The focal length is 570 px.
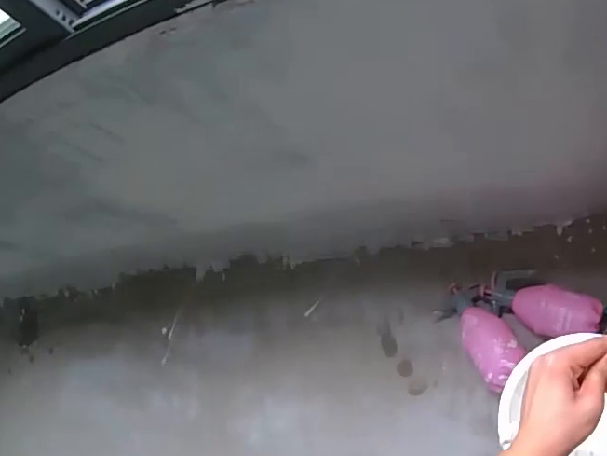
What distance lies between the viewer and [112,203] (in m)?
1.35

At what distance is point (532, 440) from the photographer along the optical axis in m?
0.42

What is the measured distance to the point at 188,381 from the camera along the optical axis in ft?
6.25

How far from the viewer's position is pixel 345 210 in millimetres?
1450

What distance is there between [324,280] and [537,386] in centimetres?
132.4

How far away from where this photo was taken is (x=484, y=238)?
1549mm

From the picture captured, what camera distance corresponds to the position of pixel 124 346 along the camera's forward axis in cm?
206.7

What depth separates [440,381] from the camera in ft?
4.83

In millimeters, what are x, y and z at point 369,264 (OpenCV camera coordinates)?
(197, 109, 1685)

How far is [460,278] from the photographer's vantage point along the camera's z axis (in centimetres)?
151.2

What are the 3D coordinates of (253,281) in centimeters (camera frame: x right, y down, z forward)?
(-16.4, 16.7, 186.3)

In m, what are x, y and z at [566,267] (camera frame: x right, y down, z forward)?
(0.701, 0.098, 1.407)

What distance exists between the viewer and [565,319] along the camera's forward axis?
1.26 m
